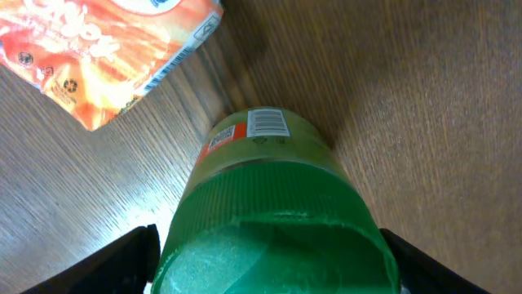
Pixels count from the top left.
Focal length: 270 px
Prompt: Which of these is nearer to the robot's fingertips: the orange packet @ (95, 49) or the green-lidded jar @ (274, 233)?
Response: the green-lidded jar

